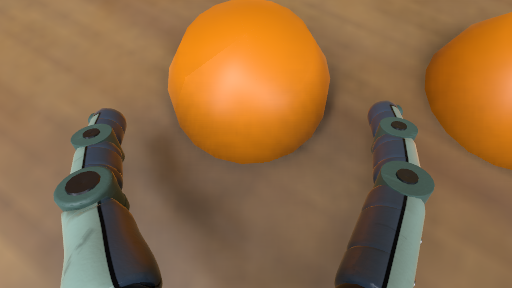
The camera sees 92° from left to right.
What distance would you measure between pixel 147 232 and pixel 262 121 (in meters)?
0.065

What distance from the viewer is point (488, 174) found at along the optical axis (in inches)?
4.24

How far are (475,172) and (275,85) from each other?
96mm

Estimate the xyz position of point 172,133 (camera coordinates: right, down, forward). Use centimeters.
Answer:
(-3.9, -0.5, 11.7)

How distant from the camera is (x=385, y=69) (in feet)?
0.418

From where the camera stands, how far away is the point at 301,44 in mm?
94

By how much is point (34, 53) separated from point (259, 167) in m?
0.136

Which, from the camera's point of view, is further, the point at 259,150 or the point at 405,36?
the point at 405,36

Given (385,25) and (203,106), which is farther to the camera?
(385,25)

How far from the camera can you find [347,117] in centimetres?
11.8

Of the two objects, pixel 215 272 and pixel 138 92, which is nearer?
pixel 215 272

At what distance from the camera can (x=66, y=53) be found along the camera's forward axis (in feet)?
0.439

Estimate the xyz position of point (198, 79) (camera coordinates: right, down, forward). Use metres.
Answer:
(-0.021, -0.023, 0.090)

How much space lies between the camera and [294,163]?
0.363ft

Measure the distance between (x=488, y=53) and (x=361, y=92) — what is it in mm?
48

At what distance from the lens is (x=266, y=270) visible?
0.096m

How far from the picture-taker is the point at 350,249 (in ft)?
0.159

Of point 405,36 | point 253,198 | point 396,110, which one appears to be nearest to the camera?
point 396,110

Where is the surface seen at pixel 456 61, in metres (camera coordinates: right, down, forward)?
(0.087, -0.036, 0.109)

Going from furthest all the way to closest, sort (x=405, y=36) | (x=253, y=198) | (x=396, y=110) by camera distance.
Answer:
1. (x=405, y=36)
2. (x=253, y=198)
3. (x=396, y=110)

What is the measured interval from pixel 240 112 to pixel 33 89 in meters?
0.115

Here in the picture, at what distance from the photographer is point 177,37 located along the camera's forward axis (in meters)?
0.137

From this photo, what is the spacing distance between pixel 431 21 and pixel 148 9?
0.524 ft
